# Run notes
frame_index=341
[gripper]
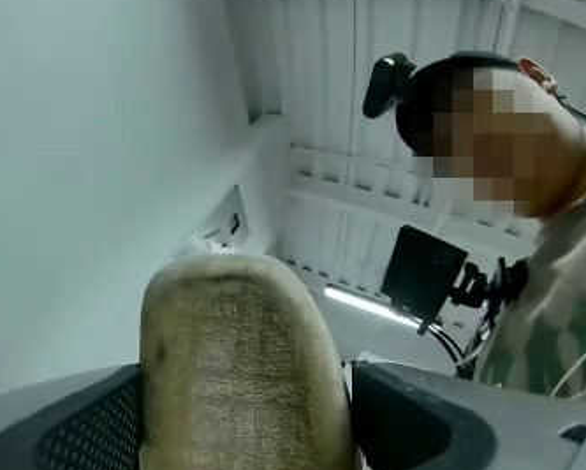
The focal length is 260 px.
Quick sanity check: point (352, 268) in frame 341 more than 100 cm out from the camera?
Yep.
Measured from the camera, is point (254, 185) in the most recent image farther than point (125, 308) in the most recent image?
Yep.
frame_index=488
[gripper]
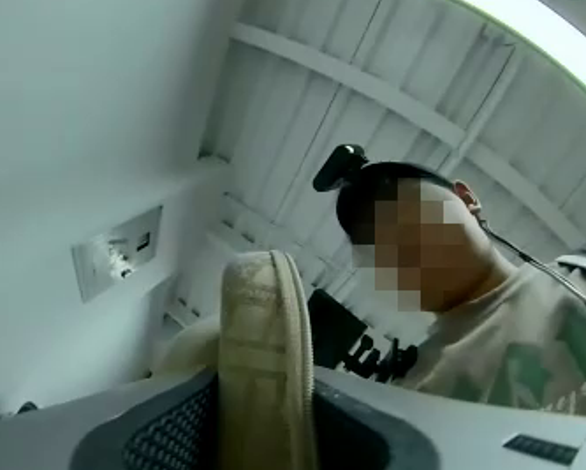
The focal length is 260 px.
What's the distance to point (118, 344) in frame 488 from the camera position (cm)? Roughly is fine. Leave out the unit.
236
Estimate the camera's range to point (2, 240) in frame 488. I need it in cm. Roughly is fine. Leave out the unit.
69
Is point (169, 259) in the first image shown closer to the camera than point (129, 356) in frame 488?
Yep.
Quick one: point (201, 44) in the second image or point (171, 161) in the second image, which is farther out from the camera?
point (171, 161) in the second image
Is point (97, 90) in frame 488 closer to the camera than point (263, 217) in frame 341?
Yep.
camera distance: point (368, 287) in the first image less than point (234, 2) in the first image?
Nope.
